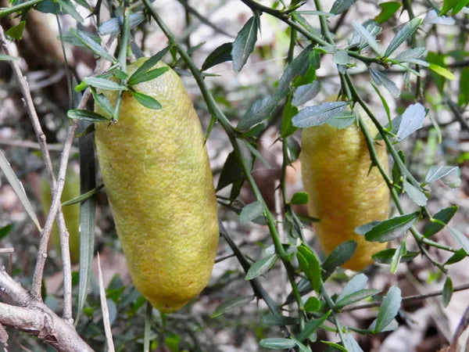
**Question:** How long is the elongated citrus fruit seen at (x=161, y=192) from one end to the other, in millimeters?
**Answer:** 70

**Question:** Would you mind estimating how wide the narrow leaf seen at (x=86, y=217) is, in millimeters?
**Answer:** 4

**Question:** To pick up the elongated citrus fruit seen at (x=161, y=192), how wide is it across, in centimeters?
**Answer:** 2.9

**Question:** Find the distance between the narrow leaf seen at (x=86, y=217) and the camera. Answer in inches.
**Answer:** 10.5

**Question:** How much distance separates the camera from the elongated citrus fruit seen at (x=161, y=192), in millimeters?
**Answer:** 255

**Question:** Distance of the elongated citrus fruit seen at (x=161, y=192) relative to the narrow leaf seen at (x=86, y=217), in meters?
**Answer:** 0.026

